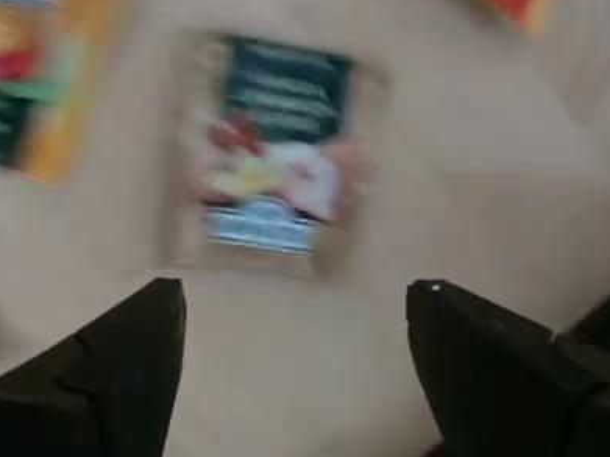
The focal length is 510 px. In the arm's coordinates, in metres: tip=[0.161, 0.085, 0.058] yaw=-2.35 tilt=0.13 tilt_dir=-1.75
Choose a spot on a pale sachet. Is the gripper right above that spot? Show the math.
Pale sachet: pixel (276, 155)
Going straight down, the gripper lands at: (259, 199)
Offset right in the picture: about 0.006 m
Offset up in the picture: about 0.016 m
Picture right, in the arm's axes = (cos(yaw), sin(yaw)) = (cos(-2.35), sin(-2.35)) = (-0.703, -0.711)
Picture up, in the arm's axes = (-sin(yaw), cos(yaw)) = (0.711, -0.703)
Move = offset right * picture right + offset up * picture up = 0.006 * (-0.703, -0.711) + 0.016 * (0.711, -0.703) = (0.007, -0.016) m
Target = tip + move = (0.161, 0.085) + (0.007, -0.016) = (0.168, 0.069) m
Length of the move = sqrt(0.007^2 + (-0.016)^2) = 0.017 m
Lined up (within 0.02 m)? 0.017 < 0.02, so yes
